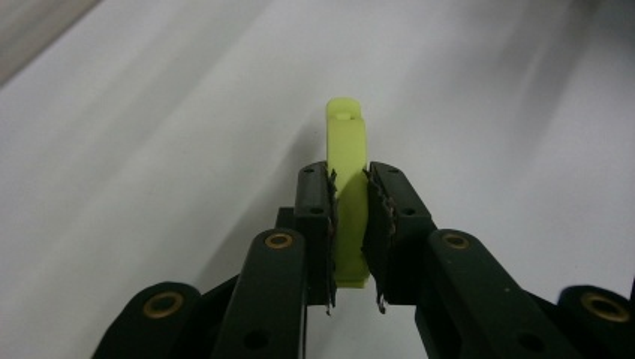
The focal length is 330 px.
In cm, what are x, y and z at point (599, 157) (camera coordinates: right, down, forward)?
(14.0, -1.1, 16.0)

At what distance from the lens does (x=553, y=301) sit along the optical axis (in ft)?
0.447

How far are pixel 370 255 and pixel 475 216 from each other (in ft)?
0.262

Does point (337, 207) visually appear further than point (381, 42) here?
No

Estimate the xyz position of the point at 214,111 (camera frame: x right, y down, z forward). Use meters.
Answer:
(-0.046, -0.031, 0.145)

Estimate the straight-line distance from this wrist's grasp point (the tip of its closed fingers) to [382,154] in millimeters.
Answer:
44

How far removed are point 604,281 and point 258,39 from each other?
193 millimetres

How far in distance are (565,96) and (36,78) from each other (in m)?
0.254

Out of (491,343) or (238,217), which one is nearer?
(491,343)

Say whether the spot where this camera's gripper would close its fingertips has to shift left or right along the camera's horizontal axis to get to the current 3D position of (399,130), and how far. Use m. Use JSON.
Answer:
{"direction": "right", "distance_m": 0.029}

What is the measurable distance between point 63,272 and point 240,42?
12.2cm

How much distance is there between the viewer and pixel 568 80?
173 millimetres

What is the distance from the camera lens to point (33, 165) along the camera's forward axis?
129mm

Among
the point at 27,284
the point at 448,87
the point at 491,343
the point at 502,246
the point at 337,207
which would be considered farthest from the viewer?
the point at 448,87

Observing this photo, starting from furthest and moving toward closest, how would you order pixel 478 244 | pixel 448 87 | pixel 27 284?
pixel 448 87 > pixel 27 284 > pixel 478 244

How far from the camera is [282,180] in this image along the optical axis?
0.457 ft

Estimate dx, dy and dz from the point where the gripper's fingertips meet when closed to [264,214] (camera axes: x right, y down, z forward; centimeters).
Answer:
(-3.2, 0.7, 2.1)

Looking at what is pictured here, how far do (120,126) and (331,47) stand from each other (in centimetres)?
10.4

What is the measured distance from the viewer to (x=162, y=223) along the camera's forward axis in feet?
0.421

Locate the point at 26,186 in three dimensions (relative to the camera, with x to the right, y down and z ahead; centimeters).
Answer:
(-11.5, 0.3, 12.7)

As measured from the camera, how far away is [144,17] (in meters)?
0.156

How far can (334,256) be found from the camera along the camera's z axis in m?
0.089

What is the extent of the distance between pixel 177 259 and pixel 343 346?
2.83 inches

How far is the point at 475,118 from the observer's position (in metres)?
0.159

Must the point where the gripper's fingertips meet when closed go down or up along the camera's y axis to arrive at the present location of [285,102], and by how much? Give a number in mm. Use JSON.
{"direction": "up", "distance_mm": 43}

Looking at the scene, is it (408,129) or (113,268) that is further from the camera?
(408,129)

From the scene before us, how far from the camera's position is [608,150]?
0.162 metres
